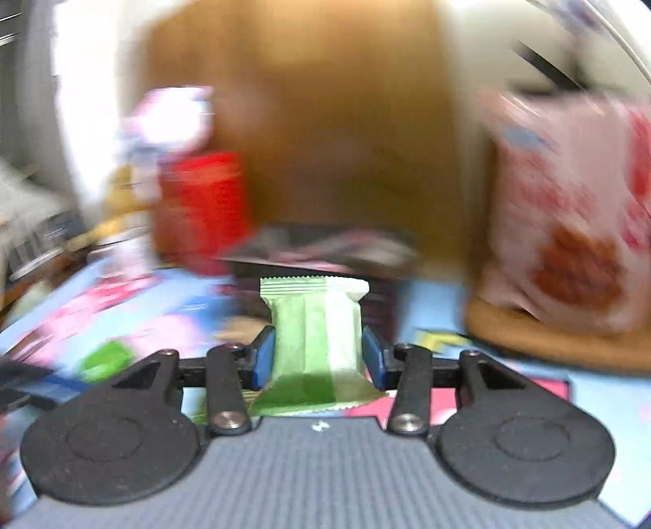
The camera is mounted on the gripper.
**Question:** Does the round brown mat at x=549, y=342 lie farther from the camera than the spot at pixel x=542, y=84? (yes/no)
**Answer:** no

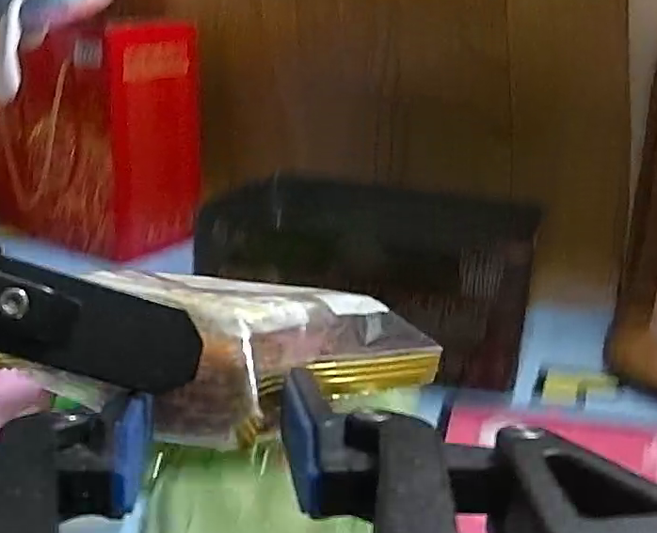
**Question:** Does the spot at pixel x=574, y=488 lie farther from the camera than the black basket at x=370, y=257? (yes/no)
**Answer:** no

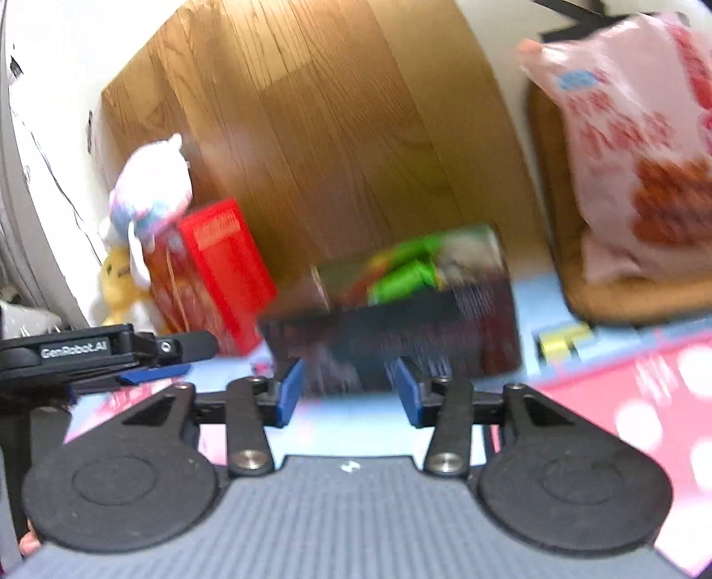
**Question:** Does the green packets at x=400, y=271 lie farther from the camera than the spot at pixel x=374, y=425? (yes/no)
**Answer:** yes

